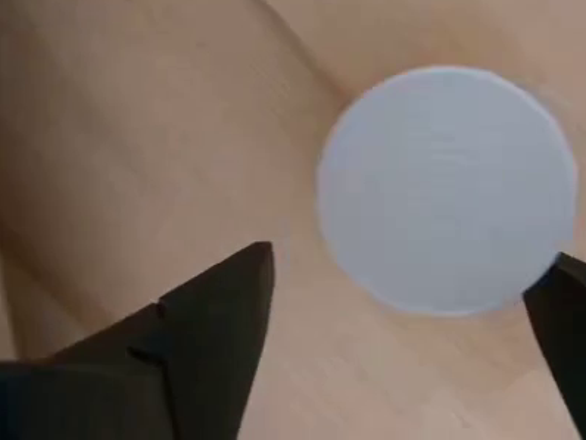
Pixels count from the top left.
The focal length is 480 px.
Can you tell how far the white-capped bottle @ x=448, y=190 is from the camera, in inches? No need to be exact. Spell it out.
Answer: three inches
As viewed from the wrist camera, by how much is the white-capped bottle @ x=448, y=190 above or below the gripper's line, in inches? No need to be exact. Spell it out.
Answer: one inch up
